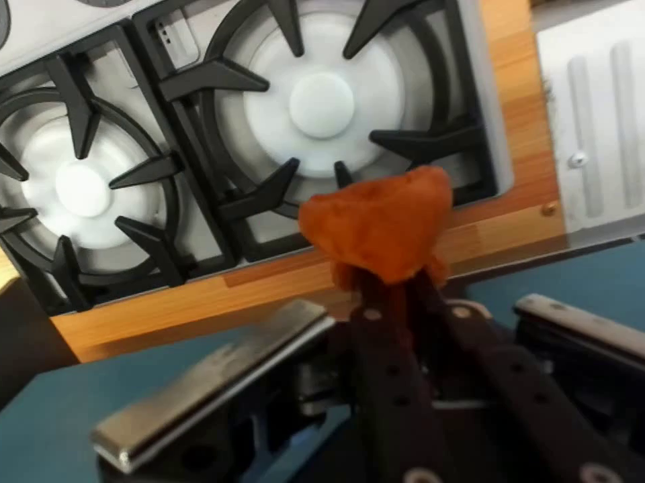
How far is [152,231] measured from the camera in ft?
0.87

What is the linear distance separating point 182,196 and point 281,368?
0.576ft

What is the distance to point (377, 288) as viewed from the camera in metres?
0.15

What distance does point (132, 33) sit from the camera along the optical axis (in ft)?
0.74

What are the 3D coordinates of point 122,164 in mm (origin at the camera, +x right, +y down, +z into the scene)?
(-103, -40, 252)

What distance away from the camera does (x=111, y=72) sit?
0.23m

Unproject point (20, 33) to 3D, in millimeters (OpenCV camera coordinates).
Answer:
(-147, -101, 237)

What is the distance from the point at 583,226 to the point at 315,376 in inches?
8.01

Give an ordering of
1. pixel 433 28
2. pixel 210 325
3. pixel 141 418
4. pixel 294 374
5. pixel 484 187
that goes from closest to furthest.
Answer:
pixel 141 418 < pixel 294 374 < pixel 433 28 < pixel 484 187 < pixel 210 325

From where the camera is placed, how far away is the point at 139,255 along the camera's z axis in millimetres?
285

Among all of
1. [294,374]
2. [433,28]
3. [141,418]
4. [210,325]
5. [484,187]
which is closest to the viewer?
[141,418]

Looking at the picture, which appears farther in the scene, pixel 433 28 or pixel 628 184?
pixel 628 184

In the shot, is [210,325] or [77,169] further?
[210,325]

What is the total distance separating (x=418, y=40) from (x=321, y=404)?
156 millimetres

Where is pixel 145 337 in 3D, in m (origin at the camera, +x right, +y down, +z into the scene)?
(-0.118, 0.064, 0.327)

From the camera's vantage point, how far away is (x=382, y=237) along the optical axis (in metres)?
0.14

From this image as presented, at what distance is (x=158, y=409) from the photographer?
0.09 metres

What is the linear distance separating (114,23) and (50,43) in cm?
3.8

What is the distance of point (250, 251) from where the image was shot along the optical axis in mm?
272

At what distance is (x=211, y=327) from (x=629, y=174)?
250 millimetres

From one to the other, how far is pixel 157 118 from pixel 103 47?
40 millimetres

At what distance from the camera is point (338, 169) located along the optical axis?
235 mm
